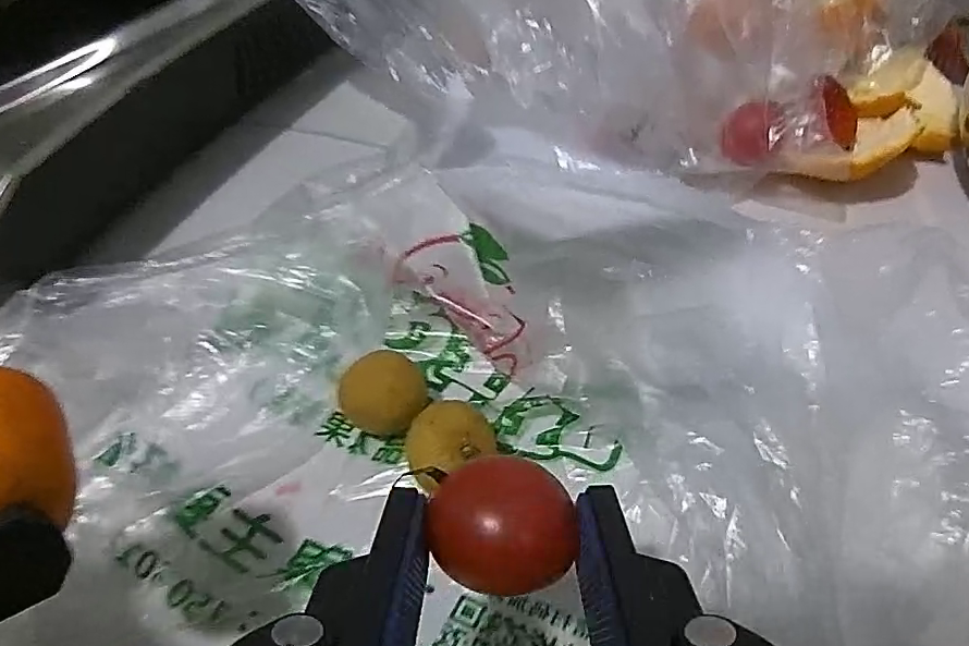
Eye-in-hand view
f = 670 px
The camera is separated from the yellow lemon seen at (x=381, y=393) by 19.0 cm.
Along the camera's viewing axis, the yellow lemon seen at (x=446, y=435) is 17.5 cm out.
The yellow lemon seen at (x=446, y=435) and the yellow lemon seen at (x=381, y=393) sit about 2.7 cm from each other.
